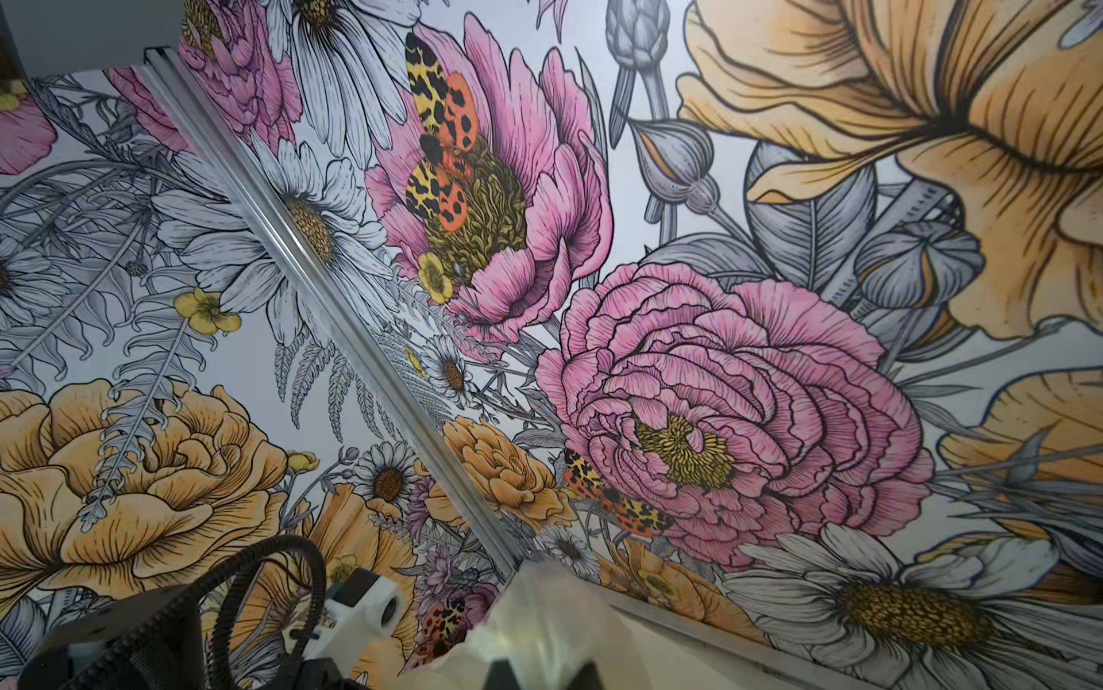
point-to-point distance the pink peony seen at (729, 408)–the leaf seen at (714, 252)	5.2 inches
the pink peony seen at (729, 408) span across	11.9 inches
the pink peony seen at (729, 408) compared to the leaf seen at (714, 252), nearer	the leaf
